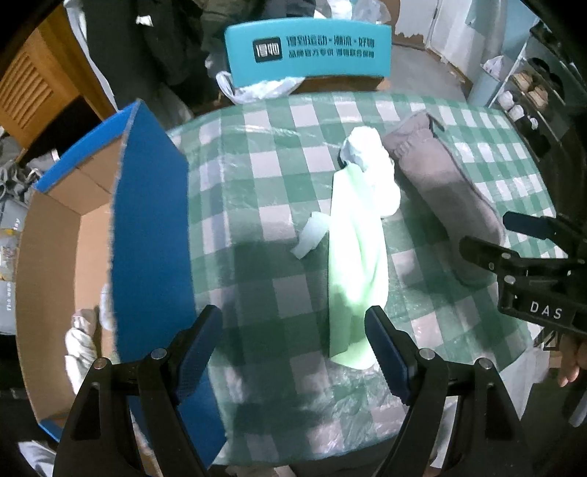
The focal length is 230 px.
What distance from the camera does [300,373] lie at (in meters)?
0.167

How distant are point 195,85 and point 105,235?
62.2 centimetres

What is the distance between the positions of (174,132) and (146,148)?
0.442 ft

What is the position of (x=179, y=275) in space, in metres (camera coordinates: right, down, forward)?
(-0.095, 0.024, 0.170)

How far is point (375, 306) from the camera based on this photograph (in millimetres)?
106

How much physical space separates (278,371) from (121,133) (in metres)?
0.264

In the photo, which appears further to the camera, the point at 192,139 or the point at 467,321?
the point at 192,139

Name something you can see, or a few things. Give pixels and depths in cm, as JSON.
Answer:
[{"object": "blue-sided cardboard box", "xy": [147, 235], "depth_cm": 13.2}, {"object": "folded grey cloth", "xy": [444, 191], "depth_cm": 18.7}, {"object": "green checked table", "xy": [272, 173], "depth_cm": 22.5}, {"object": "light green cloth", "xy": [358, 257], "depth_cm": 19.7}]

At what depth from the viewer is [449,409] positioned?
13.5 centimetres

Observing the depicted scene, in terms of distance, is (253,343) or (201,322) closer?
(201,322)

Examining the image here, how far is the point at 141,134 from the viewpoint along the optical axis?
13.2 centimetres

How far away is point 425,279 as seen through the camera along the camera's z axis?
0.200 m

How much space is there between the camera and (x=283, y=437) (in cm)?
14.3

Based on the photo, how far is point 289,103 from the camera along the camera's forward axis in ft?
0.812

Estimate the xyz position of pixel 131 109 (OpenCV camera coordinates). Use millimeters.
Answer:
(-142, -121, 132)

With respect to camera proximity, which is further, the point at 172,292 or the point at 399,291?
the point at 399,291

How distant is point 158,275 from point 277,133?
0.200 metres

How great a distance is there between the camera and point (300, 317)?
0.603 feet
